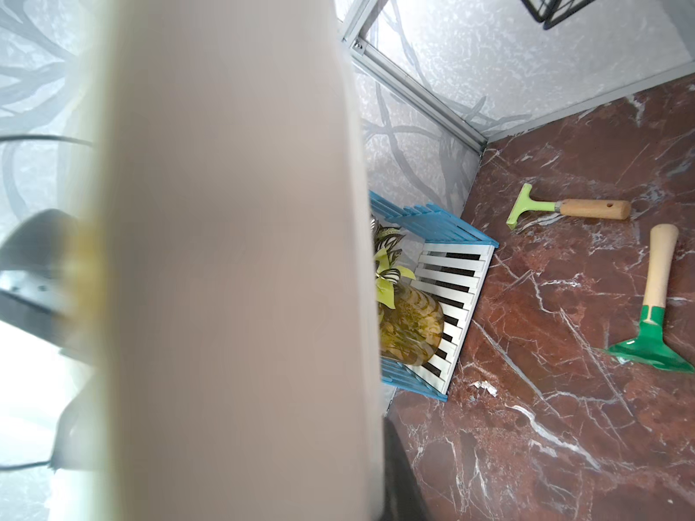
### Identify the one closer to the camera: the spot at pixel (614, 354) or the spot at pixel (580, 152).
the spot at pixel (614, 354)

### How far back from the lens is the spot at pixel (406, 133) in centimetres?
68.4 centimetres

### Please tell me the depth of the spot at pixel (441, 439) as seen from the camera. In centimetres, please.
50.3 centimetres

### Identify the one closer to the camera: the spot at pixel (504, 323) or the spot at pixel (356, 52).
the spot at pixel (504, 323)

### Let me know the depth of the spot at pixel (547, 118). In centimetres, please.
54.0 centimetres

### What's the straight distance from the spot at pixel (441, 439) over to the spot at pixel (504, 323) in centimetres?
22.0 centimetres

### In three-dimensional space, how far apart are the spot at pixel (547, 118) and the spot at pixel (356, 52) in centimetres?
39.6 centimetres

